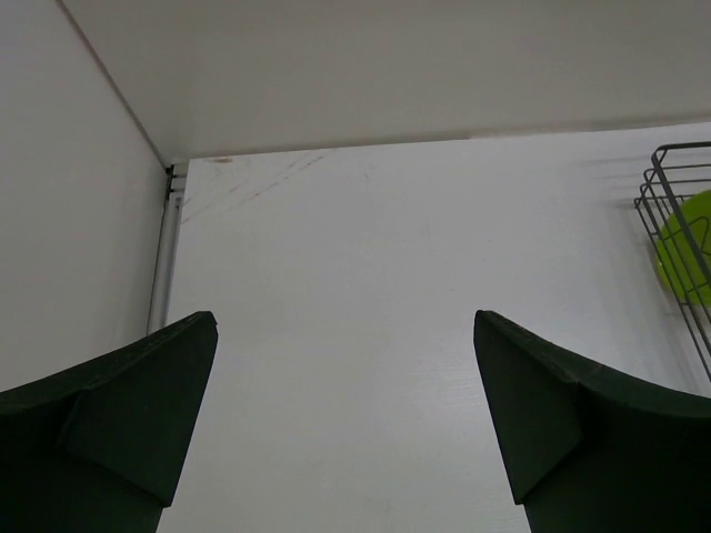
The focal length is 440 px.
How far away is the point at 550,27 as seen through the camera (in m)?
0.56

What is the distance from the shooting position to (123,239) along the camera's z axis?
22.59 inches

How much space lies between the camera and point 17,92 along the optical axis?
1.315ft

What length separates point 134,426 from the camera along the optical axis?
0.10m

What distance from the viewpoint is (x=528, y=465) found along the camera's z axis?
0.10m

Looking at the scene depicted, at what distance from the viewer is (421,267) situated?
0.62m

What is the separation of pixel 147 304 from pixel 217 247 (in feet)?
0.42

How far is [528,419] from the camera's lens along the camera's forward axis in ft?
0.34

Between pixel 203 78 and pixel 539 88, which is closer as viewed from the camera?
pixel 203 78

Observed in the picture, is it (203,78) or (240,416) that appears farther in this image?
(203,78)

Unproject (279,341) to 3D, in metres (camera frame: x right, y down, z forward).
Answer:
(-0.105, 0.091, 0.574)

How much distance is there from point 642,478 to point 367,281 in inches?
21.67

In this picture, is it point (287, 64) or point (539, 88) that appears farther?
point (539, 88)

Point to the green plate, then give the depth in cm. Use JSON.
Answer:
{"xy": [691, 247], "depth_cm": 53.5}

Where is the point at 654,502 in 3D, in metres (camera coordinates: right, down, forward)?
(0.043, 0.033, 0.063)

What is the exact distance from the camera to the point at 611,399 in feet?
0.24

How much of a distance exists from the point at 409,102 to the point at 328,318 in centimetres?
34.9

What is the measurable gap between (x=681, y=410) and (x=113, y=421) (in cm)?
10.2
